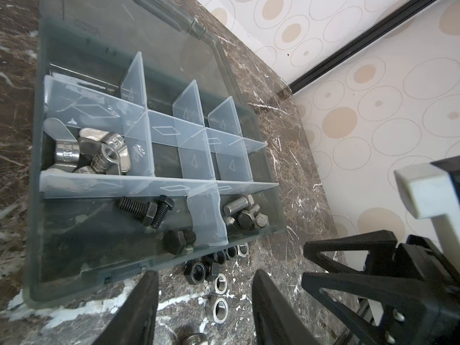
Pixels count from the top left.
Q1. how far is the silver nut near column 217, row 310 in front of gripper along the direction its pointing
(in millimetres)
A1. 72 millimetres.

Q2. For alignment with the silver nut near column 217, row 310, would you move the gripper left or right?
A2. From what I can see, right.

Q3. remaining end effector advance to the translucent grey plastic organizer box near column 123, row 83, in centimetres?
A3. 18.0 centimetres from the fingertips.

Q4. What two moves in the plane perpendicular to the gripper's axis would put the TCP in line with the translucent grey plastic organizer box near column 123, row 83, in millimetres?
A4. Go 90 millimetres left and 73 millimetres up.

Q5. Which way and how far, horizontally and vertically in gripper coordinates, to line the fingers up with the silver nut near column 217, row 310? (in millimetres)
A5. It's 16 millimetres right and 148 millimetres down in the gripper's frame.

